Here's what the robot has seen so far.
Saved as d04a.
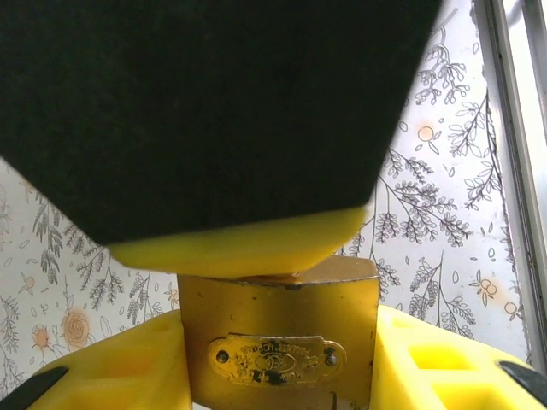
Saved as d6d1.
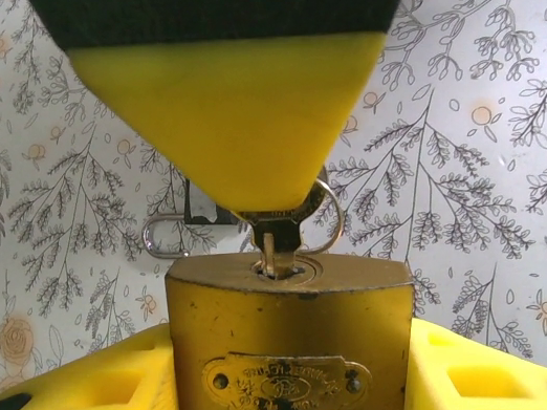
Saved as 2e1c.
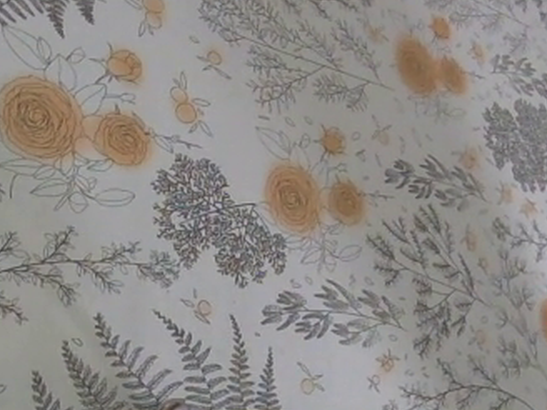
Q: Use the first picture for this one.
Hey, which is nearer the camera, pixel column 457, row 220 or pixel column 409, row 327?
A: Looks like pixel column 409, row 327.
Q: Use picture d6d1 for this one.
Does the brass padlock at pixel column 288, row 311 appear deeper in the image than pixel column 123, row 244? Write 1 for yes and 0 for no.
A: 0
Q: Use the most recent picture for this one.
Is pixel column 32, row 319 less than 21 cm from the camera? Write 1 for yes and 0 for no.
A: 0
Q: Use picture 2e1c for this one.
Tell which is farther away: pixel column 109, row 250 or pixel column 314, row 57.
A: Pixel column 314, row 57 is farther.
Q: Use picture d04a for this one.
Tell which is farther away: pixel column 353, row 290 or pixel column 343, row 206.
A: Pixel column 353, row 290 is further away.
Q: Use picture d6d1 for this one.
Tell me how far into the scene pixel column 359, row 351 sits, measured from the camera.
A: Somewhere near 7.3 cm.
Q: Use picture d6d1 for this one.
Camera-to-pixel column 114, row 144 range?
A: 25.5 cm, roughly.
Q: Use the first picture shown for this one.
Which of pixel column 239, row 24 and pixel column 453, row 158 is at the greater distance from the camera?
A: pixel column 453, row 158
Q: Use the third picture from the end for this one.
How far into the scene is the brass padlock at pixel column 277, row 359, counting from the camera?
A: Its depth is about 7.5 cm.
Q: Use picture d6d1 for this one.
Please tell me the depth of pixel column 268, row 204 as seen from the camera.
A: Depth: 7.1 cm.
